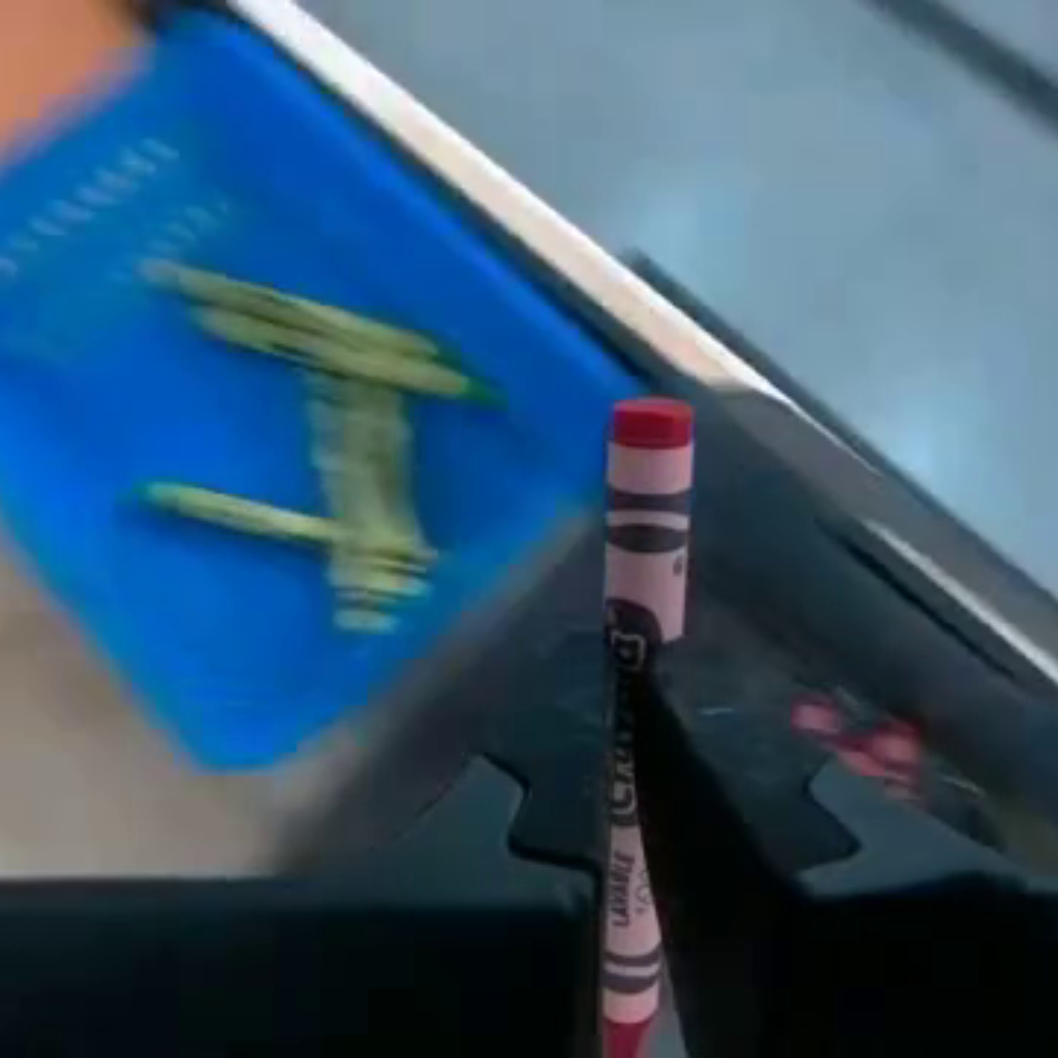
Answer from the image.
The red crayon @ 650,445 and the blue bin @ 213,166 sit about 20.6 cm from each other.
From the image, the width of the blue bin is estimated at 11.7 cm.
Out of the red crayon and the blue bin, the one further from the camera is the blue bin.
